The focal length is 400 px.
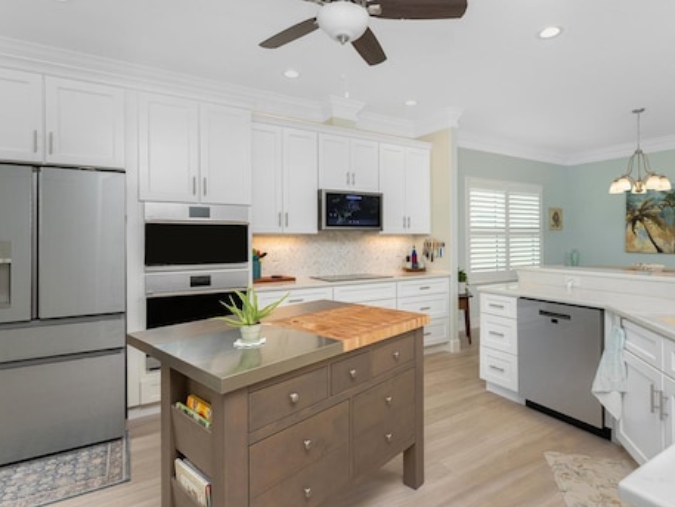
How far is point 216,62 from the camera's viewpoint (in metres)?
3.30

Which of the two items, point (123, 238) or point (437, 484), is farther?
point (123, 238)

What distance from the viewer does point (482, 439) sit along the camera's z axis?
9.04 ft

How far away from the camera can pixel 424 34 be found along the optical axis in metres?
2.79

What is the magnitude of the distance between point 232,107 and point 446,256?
9.75 ft

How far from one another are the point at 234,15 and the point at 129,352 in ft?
8.67

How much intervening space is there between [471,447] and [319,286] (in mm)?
1924

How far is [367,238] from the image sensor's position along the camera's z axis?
16.4 feet

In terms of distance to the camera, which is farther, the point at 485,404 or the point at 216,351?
the point at 485,404

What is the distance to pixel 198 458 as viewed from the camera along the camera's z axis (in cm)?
157

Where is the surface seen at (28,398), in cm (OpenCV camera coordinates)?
(-196, 92, 271)

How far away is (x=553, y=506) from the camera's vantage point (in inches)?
81.5

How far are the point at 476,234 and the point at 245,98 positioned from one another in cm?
370

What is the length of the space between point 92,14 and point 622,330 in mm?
3976

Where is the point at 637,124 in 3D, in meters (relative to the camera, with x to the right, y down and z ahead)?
(3.96, -1.70, 4.89)

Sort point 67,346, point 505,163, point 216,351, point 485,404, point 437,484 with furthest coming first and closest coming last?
point 505,163 → point 485,404 → point 67,346 → point 437,484 → point 216,351

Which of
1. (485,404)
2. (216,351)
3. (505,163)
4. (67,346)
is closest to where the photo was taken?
(216,351)

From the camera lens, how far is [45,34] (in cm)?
286

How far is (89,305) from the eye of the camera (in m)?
2.87

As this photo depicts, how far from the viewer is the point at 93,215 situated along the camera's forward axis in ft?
9.37

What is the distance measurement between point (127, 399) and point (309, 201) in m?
2.36

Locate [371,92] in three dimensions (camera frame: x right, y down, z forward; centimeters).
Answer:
(36, -169, 401)

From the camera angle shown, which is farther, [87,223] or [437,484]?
[87,223]
